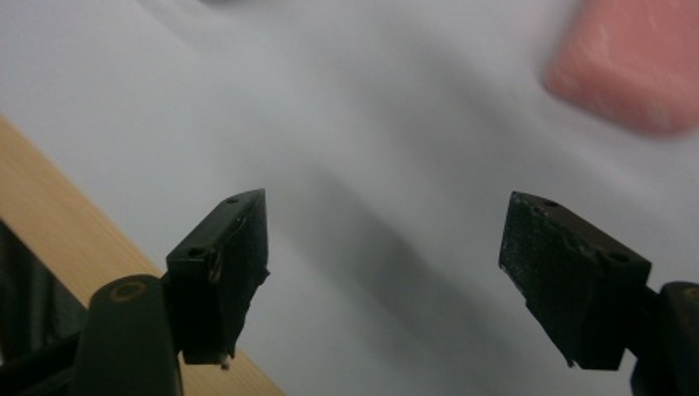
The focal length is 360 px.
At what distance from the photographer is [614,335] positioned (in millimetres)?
69

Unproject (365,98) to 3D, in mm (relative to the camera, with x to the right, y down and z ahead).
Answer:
(7, -43, 155)

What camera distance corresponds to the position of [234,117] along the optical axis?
0.519 ft

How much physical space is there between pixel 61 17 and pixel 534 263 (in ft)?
0.730

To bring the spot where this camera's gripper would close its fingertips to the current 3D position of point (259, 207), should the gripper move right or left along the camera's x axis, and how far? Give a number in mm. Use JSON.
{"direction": "left", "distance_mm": 32}

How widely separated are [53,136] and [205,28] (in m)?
0.085

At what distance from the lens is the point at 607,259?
0.217 ft

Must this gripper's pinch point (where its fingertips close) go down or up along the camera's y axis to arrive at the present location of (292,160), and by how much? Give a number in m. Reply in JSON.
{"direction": "up", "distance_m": 0.022}

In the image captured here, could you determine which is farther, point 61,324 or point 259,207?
point 61,324

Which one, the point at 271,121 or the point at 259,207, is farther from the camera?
the point at 271,121

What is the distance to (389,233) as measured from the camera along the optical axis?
149mm

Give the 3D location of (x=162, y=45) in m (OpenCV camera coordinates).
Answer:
(-0.086, -0.070, 0.163)

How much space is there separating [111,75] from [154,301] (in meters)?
0.147

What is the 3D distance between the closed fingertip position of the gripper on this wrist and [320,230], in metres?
0.045

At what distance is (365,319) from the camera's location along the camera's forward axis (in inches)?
5.78

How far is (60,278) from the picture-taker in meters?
0.156

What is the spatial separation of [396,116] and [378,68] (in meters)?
0.023

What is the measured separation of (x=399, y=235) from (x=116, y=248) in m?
0.124

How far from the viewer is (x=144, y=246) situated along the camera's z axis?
156mm

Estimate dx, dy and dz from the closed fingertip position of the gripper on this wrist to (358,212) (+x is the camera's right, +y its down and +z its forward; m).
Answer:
(-0.005, 0.000, 0.039)

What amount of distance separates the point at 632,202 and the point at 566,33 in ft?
0.247

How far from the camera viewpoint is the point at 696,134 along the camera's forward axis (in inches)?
5.68

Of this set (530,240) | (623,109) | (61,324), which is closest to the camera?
(530,240)

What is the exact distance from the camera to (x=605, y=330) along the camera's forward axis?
0.069 meters

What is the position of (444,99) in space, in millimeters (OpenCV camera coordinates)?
(41, -42, 152)

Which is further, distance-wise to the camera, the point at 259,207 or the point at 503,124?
the point at 503,124

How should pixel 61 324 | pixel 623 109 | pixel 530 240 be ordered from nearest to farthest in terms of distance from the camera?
pixel 530 240, pixel 623 109, pixel 61 324
